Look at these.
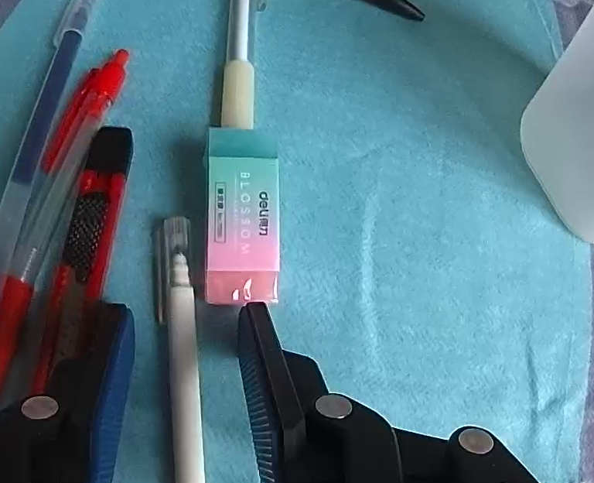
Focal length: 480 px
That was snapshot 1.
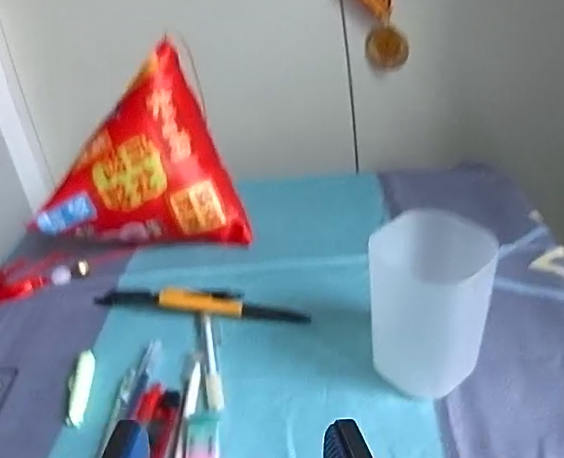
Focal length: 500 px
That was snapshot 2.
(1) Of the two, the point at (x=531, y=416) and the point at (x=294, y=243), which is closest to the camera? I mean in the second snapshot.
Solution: The point at (x=531, y=416), by the look of it.
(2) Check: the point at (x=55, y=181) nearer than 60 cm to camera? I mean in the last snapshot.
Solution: nope
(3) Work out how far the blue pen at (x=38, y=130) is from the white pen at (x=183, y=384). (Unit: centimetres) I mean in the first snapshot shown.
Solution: Looks like 9.1 cm.
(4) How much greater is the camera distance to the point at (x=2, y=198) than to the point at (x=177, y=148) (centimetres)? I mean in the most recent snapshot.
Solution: About 33.6 cm.
